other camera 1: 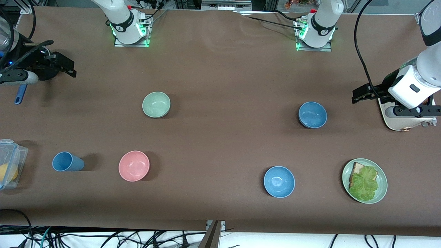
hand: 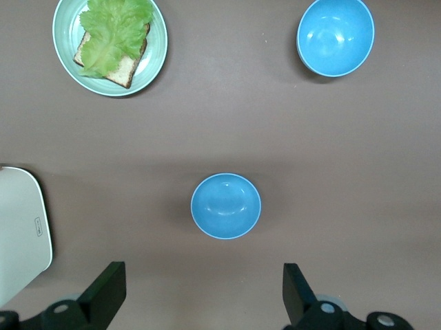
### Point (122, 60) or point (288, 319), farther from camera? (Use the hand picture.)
point (288, 319)

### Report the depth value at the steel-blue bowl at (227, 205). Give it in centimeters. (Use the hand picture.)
55.5

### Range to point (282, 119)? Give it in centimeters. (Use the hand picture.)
52.9

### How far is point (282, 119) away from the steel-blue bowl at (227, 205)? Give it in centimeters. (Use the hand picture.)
20.9

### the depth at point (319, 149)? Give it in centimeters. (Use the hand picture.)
54.3

